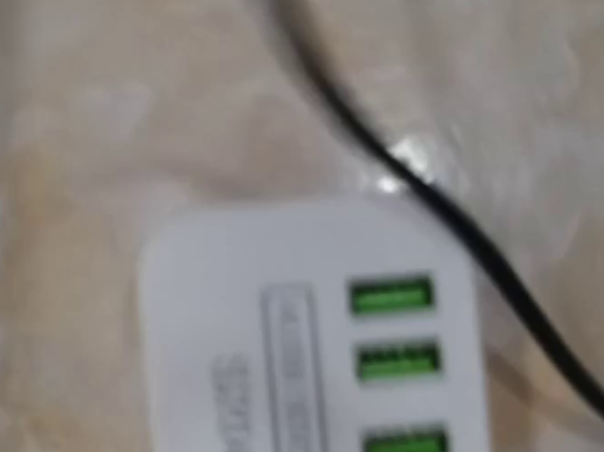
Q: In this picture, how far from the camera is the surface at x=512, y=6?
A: 168 mm
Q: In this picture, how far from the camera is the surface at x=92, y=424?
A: 155 mm
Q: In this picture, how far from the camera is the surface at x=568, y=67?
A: 168 mm
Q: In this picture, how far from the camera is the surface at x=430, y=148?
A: 164 mm
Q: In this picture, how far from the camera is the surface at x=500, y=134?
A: 166 mm
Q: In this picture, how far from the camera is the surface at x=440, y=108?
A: 165 mm
